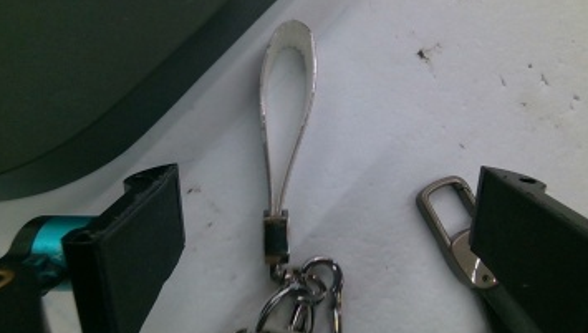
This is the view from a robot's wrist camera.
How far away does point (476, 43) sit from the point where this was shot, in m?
0.165 m from the camera.
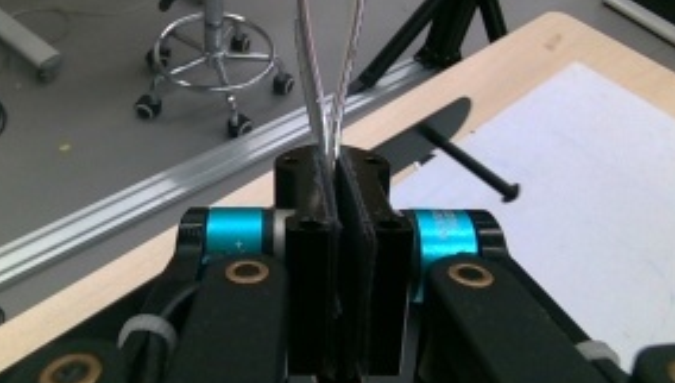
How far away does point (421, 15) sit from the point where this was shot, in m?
1.422 m from the camera.
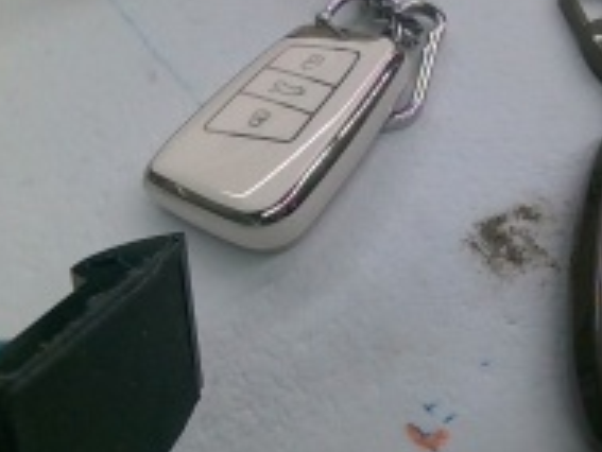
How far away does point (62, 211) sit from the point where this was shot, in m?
0.181 m from the camera.
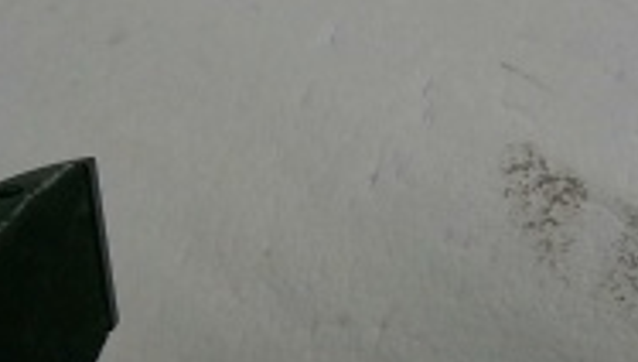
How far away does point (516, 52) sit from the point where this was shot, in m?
0.175 m from the camera.
